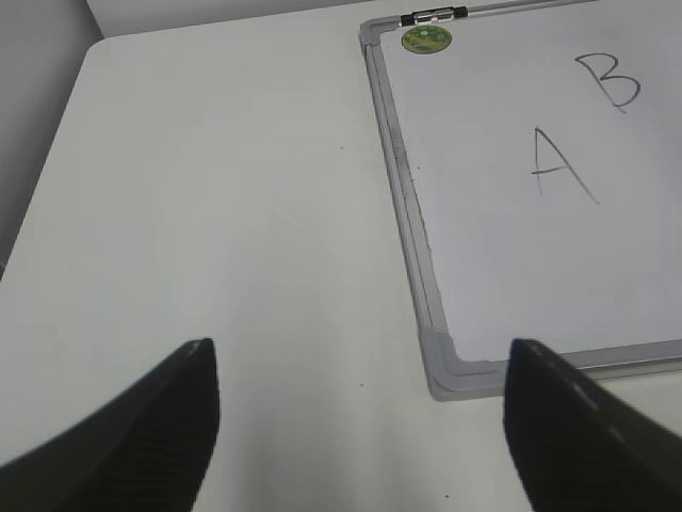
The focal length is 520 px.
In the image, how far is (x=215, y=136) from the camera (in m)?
0.532

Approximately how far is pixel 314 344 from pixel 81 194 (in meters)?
0.281

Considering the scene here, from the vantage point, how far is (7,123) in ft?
1.809

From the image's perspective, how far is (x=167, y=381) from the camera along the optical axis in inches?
3.83

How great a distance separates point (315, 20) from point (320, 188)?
27.9 cm

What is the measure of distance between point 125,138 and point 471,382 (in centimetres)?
41.6

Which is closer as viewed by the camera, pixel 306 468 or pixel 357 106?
pixel 306 468

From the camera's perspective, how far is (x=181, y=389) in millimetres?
99

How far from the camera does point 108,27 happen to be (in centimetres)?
71.1

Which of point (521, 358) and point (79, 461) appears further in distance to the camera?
point (521, 358)

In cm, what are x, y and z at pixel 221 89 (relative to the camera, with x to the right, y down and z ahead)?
(-13.2, -16.5, 58.0)

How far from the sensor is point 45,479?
6.8 cm

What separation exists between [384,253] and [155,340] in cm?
18.9

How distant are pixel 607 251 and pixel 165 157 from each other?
1.326 ft

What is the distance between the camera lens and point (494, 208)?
43.4cm

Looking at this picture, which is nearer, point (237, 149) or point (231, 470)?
point (231, 470)

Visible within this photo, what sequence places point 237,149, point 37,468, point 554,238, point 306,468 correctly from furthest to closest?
1. point 237,149
2. point 554,238
3. point 306,468
4. point 37,468

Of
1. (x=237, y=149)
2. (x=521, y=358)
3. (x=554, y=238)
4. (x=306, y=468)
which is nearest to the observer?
(x=521, y=358)

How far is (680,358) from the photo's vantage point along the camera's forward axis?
0.344 meters

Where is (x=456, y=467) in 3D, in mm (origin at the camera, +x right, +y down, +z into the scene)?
(71, 140, 323)

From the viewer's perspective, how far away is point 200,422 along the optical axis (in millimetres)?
109

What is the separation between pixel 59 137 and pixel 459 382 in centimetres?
47.3

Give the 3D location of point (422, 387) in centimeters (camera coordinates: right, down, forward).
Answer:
(5.5, 10.1, 35.4)
